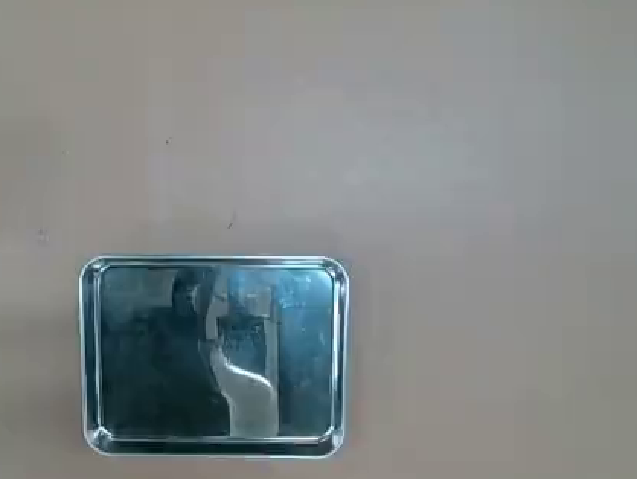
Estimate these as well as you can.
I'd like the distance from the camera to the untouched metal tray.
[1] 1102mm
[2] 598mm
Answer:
2
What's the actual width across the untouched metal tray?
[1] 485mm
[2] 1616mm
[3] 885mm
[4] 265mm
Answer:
4
